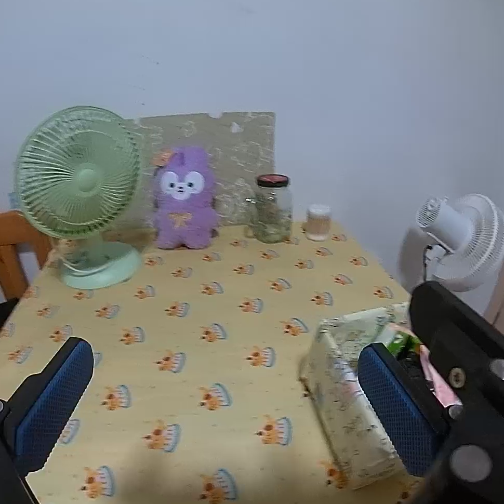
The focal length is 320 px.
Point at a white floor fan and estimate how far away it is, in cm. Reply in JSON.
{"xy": [469, 229], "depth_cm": 68.1}
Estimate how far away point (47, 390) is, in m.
0.07
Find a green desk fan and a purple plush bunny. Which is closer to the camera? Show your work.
Green desk fan: pixel (77, 166), depth ≈ 43.3 cm
Purple plush bunny: pixel (186, 220), depth ≈ 66.9 cm
Depths: 43.3 < 66.9
Closer: green desk fan
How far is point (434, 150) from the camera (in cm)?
78.1
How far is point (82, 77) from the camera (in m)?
0.61
